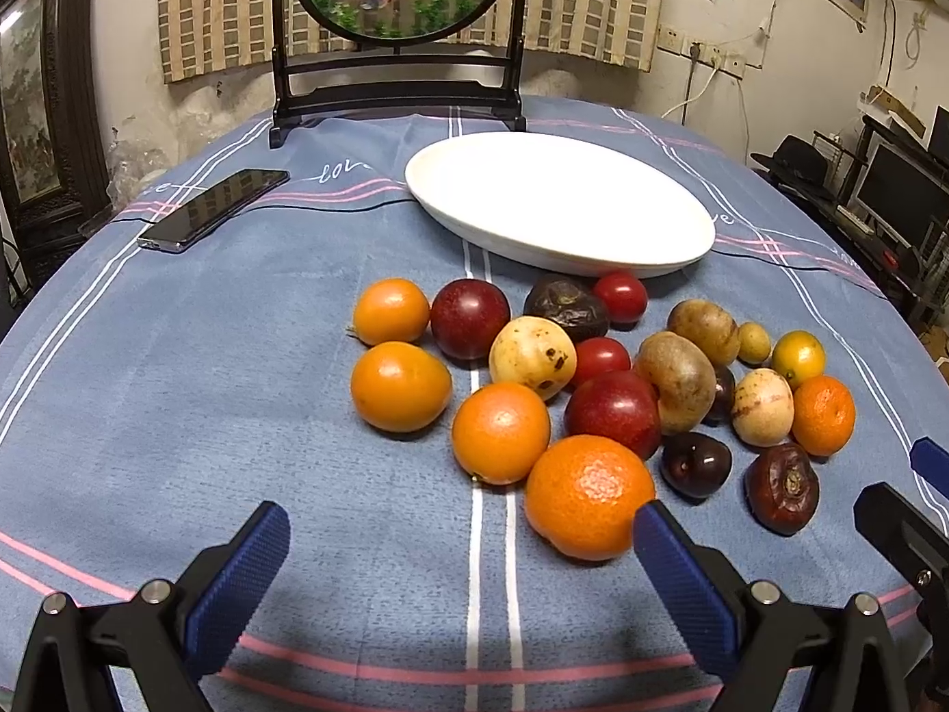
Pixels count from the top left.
Question: If a marble started at the black phone and rolled straight toward the right edge of the photo, would it cross the photo's centre line? Answer in JSON.
Answer: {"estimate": "yes"}

Question: Which way, left or right, should the black phone be pushed, as seen from the camera, to bring it to the middle of the picture? Answer in JSON.
Answer: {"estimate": "right"}

Question: Suppose a leash fixed at the camera lets a toy go as far as the large orange near x=400, y=385 at most. Could the toy get to the black phone? Answer in JSON.
Answer: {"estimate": "no"}

Question: If objects were handed over in order from the top of the image to the bottom, which of the large orange near x=400, y=385 or the black phone would be handed over last? Answer in JSON.
Answer: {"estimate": "the large orange"}

Question: When a scanner sweeps this picture from top to bottom, does it reach the large orange near x=400, y=385 later than the black phone? Answer in JSON.
Answer: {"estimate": "yes"}

Question: If someone wrongly assumed the black phone and the large orange near x=400, y=385 were equally far from the camera, would they underestimate or overestimate how big the large orange near x=400, y=385 is compared with the black phone? Answer in JSON.
Answer: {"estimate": "overestimate"}

